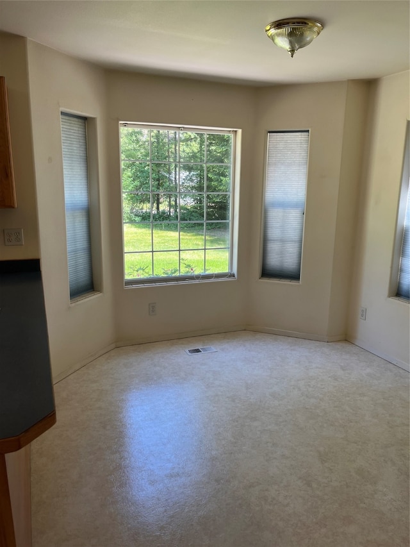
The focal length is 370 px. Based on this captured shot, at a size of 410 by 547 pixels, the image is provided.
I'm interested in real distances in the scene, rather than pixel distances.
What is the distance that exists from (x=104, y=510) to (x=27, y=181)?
199cm

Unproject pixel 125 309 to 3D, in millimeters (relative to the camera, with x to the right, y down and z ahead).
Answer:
(-768, 346, 3521)

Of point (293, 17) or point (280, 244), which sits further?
point (280, 244)

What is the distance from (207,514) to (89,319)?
194cm

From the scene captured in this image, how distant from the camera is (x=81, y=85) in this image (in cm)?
282

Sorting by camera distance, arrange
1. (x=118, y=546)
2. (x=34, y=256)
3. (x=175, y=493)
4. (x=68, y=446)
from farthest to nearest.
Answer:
1. (x=34, y=256)
2. (x=68, y=446)
3. (x=175, y=493)
4. (x=118, y=546)

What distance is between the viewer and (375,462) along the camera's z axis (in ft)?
6.70

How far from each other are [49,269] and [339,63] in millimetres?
2638

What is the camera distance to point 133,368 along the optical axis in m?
3.12

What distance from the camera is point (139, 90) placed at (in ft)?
10.4

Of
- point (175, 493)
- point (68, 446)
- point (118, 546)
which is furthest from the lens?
point (68, 446)

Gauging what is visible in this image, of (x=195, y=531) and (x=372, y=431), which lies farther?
(x=372, y=431)

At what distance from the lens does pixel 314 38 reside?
2156mm

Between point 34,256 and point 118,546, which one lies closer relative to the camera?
point 118,546

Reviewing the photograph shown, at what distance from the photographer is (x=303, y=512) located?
1712 mm

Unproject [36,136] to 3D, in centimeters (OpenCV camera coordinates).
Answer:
(-114, -92, 247)

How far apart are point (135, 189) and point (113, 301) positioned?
42.2 inches

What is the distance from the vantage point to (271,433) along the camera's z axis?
7.47 ft

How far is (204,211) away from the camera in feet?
12.2

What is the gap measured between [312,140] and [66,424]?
10.2 feet

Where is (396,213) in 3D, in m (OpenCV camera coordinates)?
(1.64, -0.51, 3.13)

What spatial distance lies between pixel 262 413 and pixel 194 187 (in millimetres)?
2188

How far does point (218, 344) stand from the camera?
3.65 meters
